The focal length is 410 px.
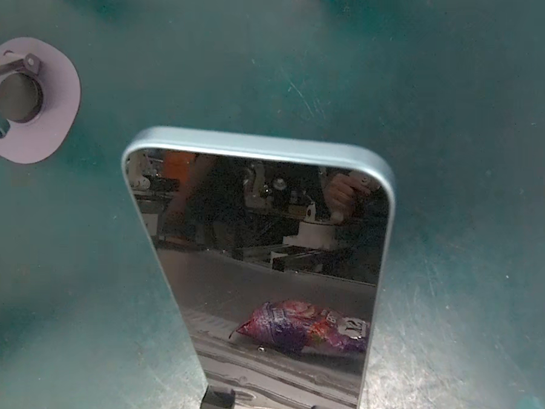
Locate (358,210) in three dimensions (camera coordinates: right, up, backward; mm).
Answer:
(23, -2, -104)

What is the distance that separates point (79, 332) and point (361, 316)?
236mm

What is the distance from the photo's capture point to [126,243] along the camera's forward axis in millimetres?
293

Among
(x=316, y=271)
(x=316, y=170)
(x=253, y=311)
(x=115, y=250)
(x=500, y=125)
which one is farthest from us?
(x=115, y=250)

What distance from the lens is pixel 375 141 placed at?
0.869 feet

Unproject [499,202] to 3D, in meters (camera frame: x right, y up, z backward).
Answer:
(0.142, 0.000, -0.245)

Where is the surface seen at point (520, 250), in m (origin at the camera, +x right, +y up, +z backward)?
(0.153, -0.027, -0.240)

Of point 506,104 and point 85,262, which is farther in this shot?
point 85,262

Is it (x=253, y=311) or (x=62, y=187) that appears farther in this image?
(x=62, y=187)

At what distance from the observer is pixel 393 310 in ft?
0.826

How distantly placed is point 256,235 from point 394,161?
16.7 cm

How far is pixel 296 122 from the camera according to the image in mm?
277

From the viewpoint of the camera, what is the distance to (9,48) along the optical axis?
12.80 inches

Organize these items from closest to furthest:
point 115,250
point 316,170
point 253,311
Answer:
point 316,170, point 253,311, point 115,250

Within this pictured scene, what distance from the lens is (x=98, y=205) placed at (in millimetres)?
300

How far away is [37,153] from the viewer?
1.023 ft

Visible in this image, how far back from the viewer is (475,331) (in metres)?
0.240

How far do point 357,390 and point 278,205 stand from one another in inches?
3.95

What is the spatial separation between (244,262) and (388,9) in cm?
21.5

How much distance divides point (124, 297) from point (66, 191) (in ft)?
0.277

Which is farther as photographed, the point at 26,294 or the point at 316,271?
the point at 26,294

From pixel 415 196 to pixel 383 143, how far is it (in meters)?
0.038

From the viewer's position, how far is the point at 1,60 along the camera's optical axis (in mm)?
300
